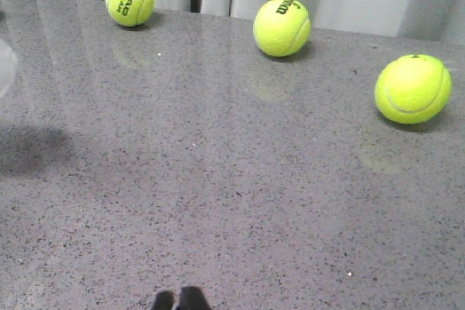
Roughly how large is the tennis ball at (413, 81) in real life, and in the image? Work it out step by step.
True size ≈ 6.3 cm
Endpoints: (413, 55), (413, 123)
Size in pixels = 123 - 55 = 68 px
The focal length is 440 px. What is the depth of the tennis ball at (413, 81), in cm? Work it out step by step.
Depth = focal length * true size / size in pixels = 440 * 6.3 / 68 = 40.8 cm
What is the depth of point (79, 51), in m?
0.568
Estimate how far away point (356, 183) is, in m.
0.390
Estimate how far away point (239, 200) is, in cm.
37.6
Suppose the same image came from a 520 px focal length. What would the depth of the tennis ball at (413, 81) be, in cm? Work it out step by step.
Depth = focal length * true size / size in pixels = 520 * 6.3 / 68 = 48.2 cm
